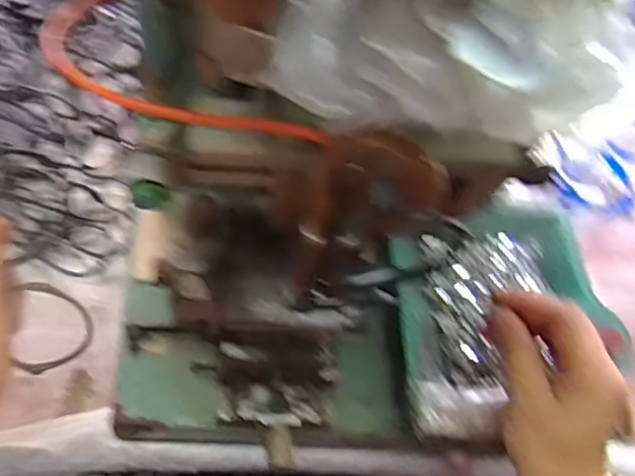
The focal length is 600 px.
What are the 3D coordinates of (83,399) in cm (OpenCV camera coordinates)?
(-18.9, 13.1, 45.3)

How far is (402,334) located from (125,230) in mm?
260

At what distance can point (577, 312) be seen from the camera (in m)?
0.404

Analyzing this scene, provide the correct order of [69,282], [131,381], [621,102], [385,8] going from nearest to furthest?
[385,8]
[131,381]
[69,282]
[621,102]

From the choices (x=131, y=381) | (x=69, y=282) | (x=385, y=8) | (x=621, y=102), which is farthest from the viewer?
(x=621, y=102)

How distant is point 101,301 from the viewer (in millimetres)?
494

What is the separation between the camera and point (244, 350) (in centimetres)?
37.5

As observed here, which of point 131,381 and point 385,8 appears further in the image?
point 131,381

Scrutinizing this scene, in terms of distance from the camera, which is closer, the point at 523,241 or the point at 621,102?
the point at 523,241

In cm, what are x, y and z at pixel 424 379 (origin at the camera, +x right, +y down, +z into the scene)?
(7.2, 10.1, 44.1)

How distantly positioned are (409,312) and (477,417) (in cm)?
8.4

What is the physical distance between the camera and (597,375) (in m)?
0.385

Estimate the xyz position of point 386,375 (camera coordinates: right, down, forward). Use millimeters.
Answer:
(47, 103, 459)

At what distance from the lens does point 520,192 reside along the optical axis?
613mm

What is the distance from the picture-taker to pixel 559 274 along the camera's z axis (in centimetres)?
51.4

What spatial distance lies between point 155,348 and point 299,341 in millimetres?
127

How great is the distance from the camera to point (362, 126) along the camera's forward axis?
6.83 inches

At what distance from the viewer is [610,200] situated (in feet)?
2.092

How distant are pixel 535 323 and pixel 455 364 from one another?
77 millimetres

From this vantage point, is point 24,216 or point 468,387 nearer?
point 468,387

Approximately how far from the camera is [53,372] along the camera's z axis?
17.82 inches

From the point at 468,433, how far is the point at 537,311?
0.316 ft

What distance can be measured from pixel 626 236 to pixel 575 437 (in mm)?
304
